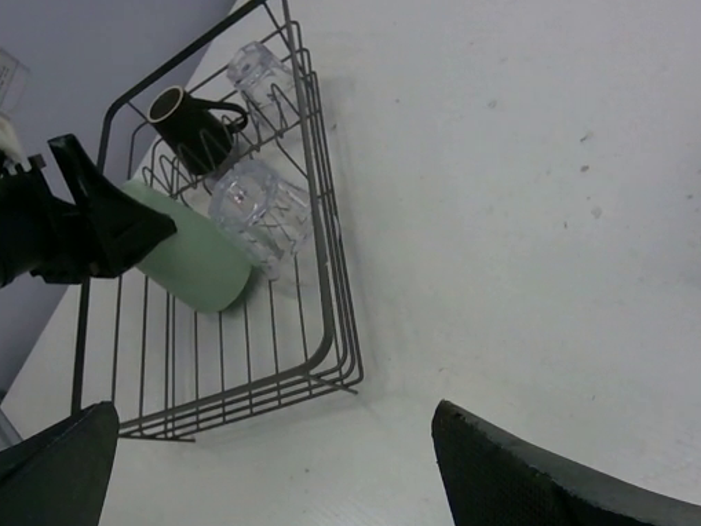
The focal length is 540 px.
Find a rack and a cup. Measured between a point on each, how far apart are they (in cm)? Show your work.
Rack: pixel (193, 373), depth ≈ 55.1 cm
Cup: pixel (193, 132), depth ≈ 57.2 cm
Difference across the image ≈ 25.4 cm
Depth difference = 57.2 − 55.1 = 2.1 cm
Total distance = √(difference across the image² + depth difference²) = √(25.4² + 2.1²) = 25.5 cm
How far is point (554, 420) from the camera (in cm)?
34.9
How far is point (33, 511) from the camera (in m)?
0.098
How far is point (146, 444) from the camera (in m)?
0.556
